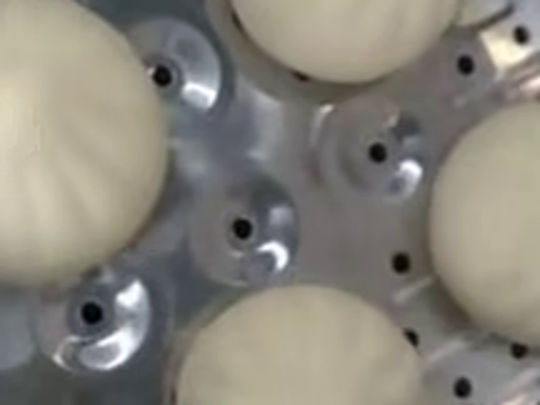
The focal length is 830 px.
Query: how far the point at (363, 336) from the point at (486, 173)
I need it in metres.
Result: 0.059 metres.
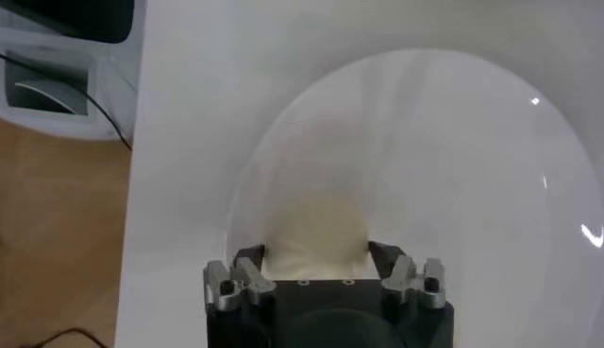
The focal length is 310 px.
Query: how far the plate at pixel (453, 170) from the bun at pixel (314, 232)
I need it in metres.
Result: 0.126 metres.
